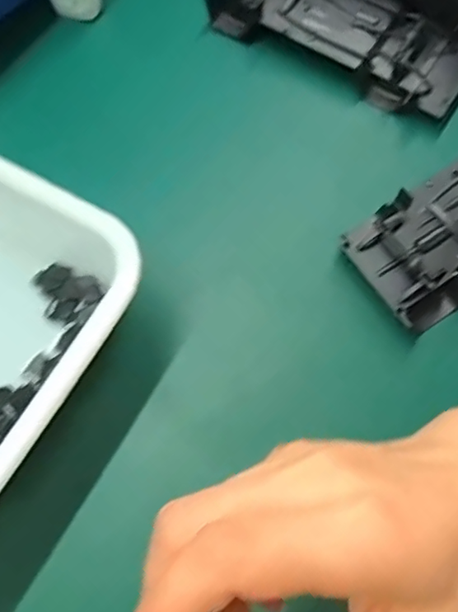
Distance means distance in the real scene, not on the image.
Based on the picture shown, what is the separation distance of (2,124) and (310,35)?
0.23 m

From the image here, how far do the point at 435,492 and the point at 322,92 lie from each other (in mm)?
309

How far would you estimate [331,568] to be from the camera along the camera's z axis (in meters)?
0.14

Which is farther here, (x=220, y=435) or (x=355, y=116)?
(x=355, y=116)

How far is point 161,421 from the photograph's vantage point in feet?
1.07

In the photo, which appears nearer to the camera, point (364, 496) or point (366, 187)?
point (364, 496)

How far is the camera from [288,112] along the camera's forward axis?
15.48 inches

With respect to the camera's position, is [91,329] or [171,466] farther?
[171,466]

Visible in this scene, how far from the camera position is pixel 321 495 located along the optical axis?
0.485ft

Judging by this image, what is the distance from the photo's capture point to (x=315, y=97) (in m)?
0.39

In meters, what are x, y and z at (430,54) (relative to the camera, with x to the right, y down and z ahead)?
(0.146, -0.181, 0.382)

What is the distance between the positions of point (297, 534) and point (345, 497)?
0.71 inches

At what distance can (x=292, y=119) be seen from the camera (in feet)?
1.29

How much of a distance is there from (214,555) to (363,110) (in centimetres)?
33.3

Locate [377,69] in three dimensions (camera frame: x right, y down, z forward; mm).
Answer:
(104, -163, 371)

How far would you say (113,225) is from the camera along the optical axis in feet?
0.97

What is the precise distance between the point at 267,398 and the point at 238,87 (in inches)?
9.11

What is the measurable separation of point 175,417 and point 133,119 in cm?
22.2

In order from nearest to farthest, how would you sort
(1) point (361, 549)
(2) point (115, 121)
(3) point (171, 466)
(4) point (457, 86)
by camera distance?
1. (1) point (361, 549)
2. (3) point (171, 466)
3. (4) point (457, 86)
4. (2) point (115, 121)

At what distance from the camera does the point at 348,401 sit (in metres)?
0.32

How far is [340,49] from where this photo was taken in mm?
373

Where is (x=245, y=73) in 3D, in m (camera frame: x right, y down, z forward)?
(0.013, -0.171, 0.407)

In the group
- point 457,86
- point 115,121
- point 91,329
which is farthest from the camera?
point 115,121
